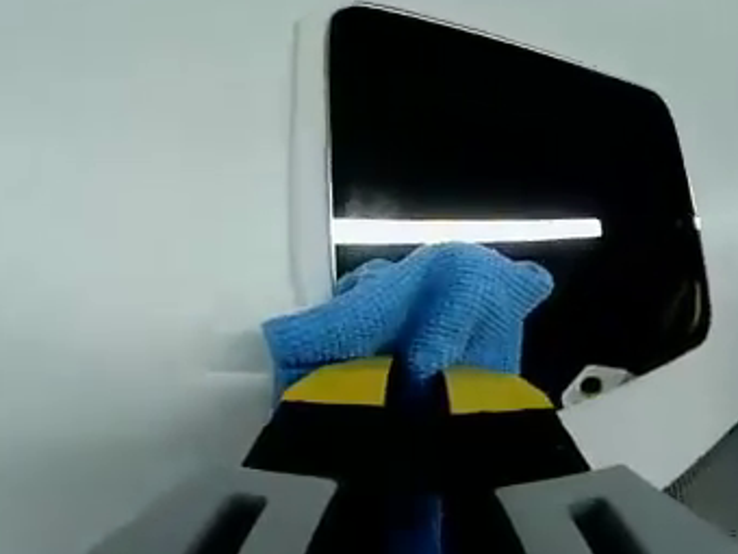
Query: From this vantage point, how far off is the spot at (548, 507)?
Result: 64 mm
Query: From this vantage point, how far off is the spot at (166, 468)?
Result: 116 mm
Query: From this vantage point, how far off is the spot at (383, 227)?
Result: 146 mm
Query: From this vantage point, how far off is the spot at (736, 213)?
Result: 277 mm
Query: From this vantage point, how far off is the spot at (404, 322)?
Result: 125 mm
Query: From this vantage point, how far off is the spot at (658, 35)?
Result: 265 mm
